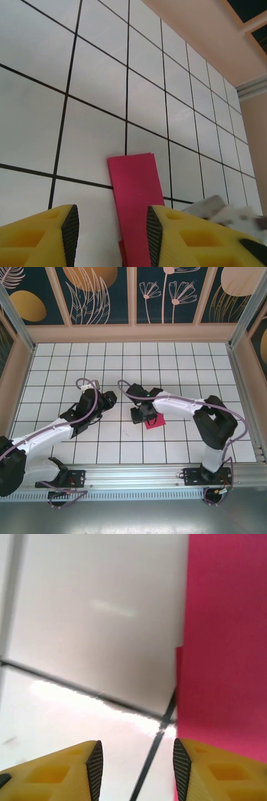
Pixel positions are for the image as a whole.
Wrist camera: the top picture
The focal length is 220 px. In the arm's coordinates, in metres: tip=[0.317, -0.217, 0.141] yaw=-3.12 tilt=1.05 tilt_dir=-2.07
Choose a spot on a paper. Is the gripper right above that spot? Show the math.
Paper: at (136, 189)
Where the gripper would land: (8, 219)
Error right in the image ≈ 0.158 m
Error up in the image ≈ 0.043 m
Image right, in the arm's axes = (cos(yaw), sin(yaw)) = (cos(-3.12), sin(-3.12)) = (-1.000, -0.022)
Image up, in the arm's axes = (-sin(yaw), cos(yaw)) = (0.022, -1.000)
Move = error right · image right + error up · image up = 0.158 · (-1.000, -0.022) + 0.043 · (0.022, -1.000) = (-0.157, -0.046) m
Goal = tip + move = (0.317, -0.217) + (-0.157, -0.046) = (0.160, -0.263) m
Length of the move = √((-0.157)² + (-0.046)²) = 0.164 m
Lined up (within 0.02 m)? 0.164 ≥ 0.02, so no
